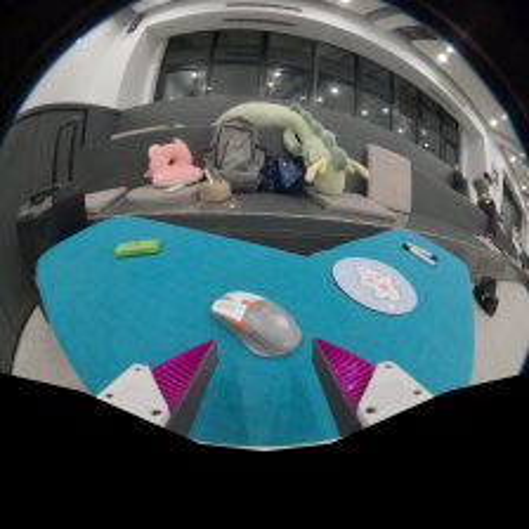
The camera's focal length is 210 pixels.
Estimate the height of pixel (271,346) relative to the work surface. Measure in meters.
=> about 0.016 m
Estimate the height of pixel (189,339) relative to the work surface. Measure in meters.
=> about 0.000 m
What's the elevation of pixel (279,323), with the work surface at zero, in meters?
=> about 0.032 m
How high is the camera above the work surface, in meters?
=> about 0.205 m
